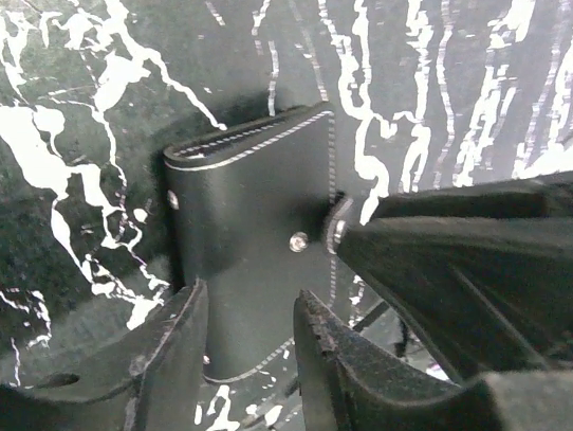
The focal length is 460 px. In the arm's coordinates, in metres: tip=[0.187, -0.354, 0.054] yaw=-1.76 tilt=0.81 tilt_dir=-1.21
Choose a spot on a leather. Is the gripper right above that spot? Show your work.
Leather: pixel (251, 174)
Spot straight below the gripper: (209, 269)
Gap right in the picture ≈ 0.017 m
Gap up in the picture ≈ 0.032 m
Picture right, in the arm's axes = (cos(yaw), sin(yaw)) = (cos(-1.76), sin(-1.76)) = (-0.188, -0.982)
Picture up, in the arm's axes = (-sin(yaw), cos(yaw)) = (0.982, -0.188)
Move = gap right × picture right + gap up × picture up = 0.017 × (-0.188, -0.982) + 0.032 × (0.982, -0.188) = (0.028, -0.023) m
New position = tip + move = (0.187, -0.354) + (0.028, -0.023) = (0.215, -0.377) m
Length of the move = √(0.028² + (-0.023)²) = 0.036 m
Lined up (within 0.02 m)? 0.036 ≥ 0.02, so no
